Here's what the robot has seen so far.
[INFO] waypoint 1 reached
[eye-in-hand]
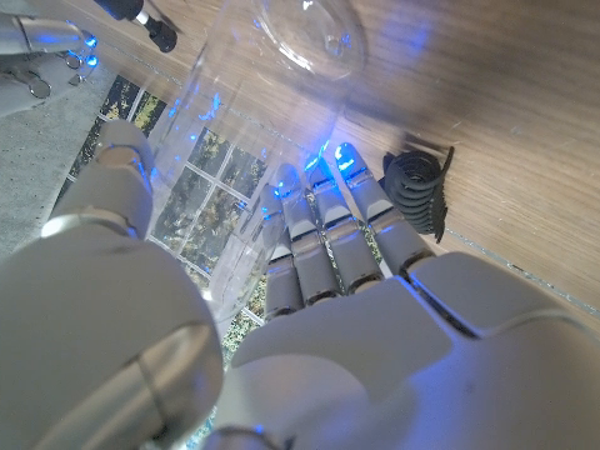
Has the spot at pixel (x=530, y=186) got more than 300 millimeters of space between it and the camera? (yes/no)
No
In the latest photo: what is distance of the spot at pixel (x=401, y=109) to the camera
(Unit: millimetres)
The spot at pixel (x=401, y=109) sits about 154 millimeters away.
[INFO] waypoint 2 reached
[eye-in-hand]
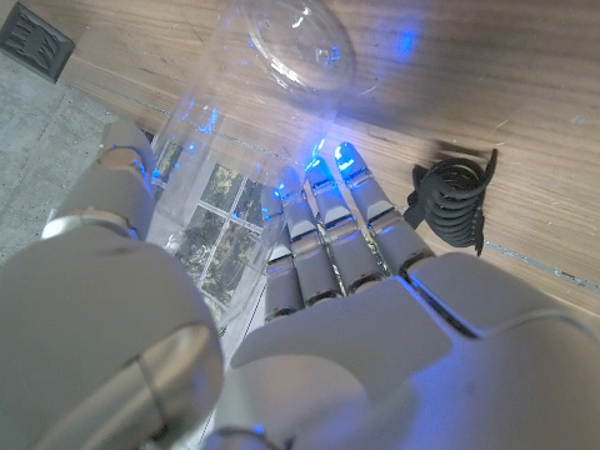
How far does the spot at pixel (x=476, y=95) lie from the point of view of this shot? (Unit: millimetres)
I'd say 119 millimeters.
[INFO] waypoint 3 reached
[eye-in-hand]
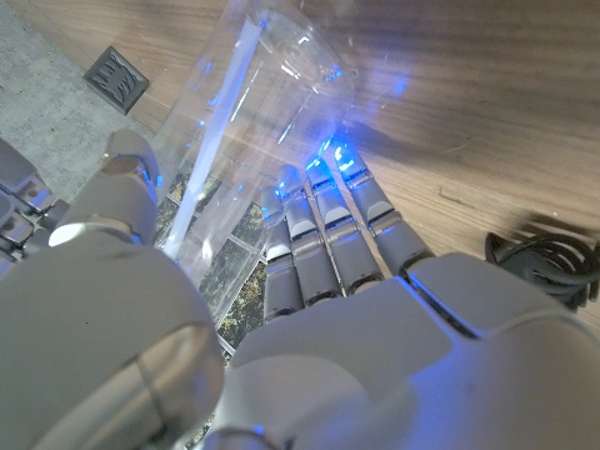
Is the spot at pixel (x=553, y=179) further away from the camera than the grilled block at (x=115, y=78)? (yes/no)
No
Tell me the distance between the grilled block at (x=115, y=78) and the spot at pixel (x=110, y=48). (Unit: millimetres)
approx 30 millimeters
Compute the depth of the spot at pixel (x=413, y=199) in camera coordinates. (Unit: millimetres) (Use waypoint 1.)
The spot at pixel (x=413, y=199) sits about 179 millimeters away.
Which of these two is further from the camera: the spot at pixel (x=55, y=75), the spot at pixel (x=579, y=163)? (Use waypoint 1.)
It would be the spot at pixel (x=55, y=75).
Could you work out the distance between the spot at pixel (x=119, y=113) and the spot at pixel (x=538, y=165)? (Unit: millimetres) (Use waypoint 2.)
900 millimeters or so.
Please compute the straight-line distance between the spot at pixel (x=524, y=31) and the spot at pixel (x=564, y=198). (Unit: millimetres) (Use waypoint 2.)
The distance is about 104 millimeters.
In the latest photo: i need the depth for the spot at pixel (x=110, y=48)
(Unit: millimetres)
Roughly 360 millimeters.
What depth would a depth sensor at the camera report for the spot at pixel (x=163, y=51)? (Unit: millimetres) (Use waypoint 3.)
I'd estimate 273 millimeters.
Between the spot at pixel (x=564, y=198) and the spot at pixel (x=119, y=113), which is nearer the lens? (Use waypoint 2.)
Going with the spot at pixel (x=564, y=198).
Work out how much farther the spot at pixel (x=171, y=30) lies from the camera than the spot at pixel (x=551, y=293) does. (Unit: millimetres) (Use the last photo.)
Roughly 98 millimeters farther from the camera.
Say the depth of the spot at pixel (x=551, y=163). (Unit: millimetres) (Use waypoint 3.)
Maybe 108 millimeters.
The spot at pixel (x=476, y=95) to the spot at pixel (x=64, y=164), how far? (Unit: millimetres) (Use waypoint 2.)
Looks like 990 millimeters.
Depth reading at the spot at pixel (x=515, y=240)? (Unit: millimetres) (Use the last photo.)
It's 163 millimeters away.
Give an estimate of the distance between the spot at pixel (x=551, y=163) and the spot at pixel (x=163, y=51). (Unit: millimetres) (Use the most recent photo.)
About 310 millimeters.
